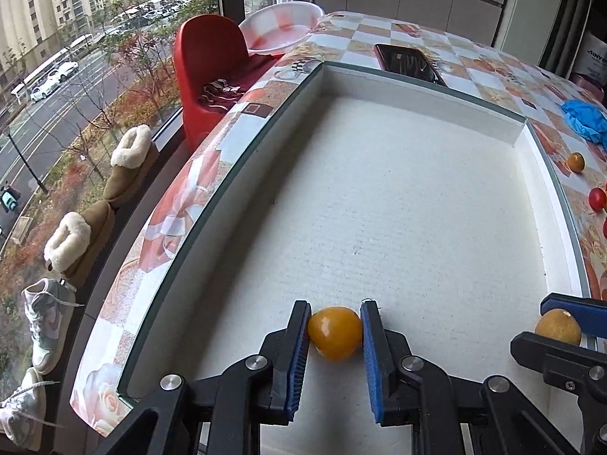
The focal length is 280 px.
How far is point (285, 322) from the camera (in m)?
0.13
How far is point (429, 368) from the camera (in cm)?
7.3
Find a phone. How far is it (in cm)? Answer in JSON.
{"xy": [396, 59], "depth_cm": 31.6}
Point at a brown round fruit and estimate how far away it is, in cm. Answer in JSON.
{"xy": [335, 328], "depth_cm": 10.3}
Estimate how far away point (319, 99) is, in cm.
24.4
